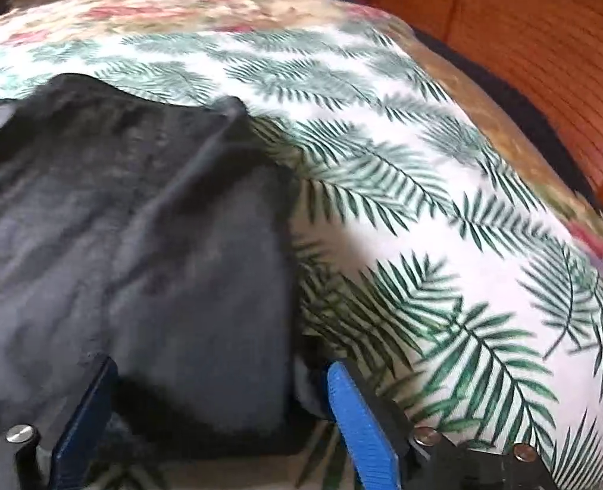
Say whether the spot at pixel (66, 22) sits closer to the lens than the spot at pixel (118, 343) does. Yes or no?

No

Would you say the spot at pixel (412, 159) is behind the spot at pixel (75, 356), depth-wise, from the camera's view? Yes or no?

Yes

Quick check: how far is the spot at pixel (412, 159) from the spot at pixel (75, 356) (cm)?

31.3

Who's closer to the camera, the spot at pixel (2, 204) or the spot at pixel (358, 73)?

spot at pixel (2, 204)

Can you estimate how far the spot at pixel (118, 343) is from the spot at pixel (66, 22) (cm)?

97.8

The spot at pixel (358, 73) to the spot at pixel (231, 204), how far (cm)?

37.6

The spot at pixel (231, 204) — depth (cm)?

19.2

